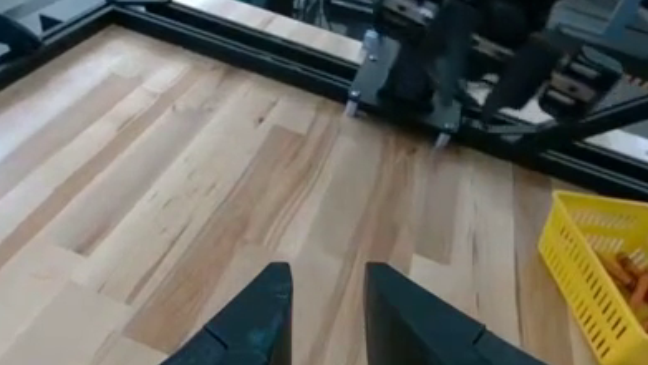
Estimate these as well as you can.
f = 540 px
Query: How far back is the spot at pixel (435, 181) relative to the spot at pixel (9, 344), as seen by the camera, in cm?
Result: About 24.7 cm.
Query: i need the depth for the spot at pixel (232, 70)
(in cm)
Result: About 62.7 cm.
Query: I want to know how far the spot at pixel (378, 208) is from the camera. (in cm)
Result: About 49.6 cm.
